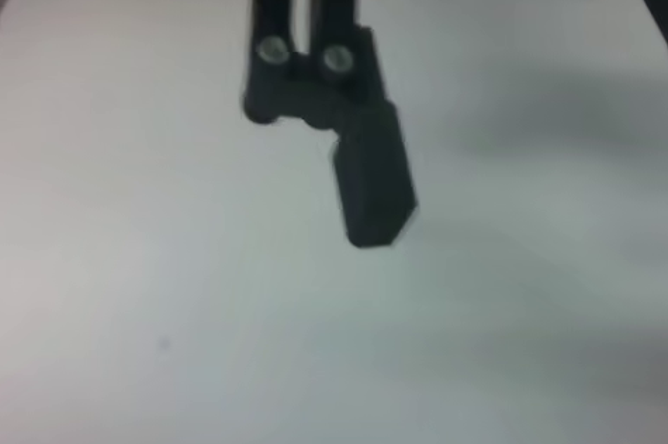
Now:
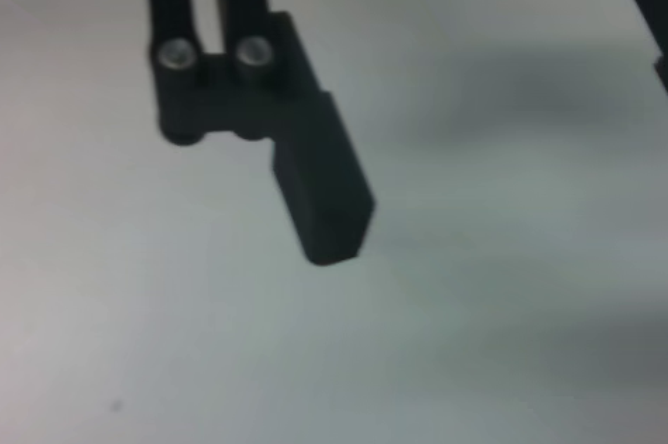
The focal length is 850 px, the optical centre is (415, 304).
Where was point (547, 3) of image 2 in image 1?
[605, 39]
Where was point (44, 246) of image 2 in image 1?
[114, 200]
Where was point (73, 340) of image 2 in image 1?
[131, 287]
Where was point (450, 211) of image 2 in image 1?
[490, 216]
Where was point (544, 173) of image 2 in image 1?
[583, 193]
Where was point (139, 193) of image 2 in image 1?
[206, 164]
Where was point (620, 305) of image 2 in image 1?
[639, 322]
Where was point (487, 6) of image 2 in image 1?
[548, 35]
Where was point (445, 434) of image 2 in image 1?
[460, 416]
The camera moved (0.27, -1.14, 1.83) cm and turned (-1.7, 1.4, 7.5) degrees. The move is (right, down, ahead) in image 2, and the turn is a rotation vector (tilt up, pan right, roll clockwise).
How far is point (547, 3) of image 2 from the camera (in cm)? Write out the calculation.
In image 1: (605, 39)
Lens distortion: small
Corrected for the turn = (605, 39) rotated by (1.7, -1.4, -7.5) degrees = (547, -9)
Shift in y = -9 - 3 = -12 px
Pixels from centre = -9 - 304 = -313 px
Depth = (focal length * move down - pixels from centre * move ahead) / shift = (850 * (-1.14) - (-313) * 1.83) / (-12) = (-969 - (-572.79)) / (-12) = -396.21 / (-12) = 33.0 cm
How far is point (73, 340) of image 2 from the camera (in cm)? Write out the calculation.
In image 1: (131, 287)
Lens distortion: small
Corrected for the turn = (131, 287) rotated by (1.7, -1.4, -7.5) degrees = (106, 301)
Shift in y = 301 - 340 = -39 px
Pixels from centre = 301 - 304 = -3 px
Depth = (focal length * move down - pixels from centre * move ahead) / shift = (850 * (-1.14) - (-3) * 1.83) / (-39) = (-969 - (-5.49)) / (-39) = -963.51 / (-39) = 24.7 cm
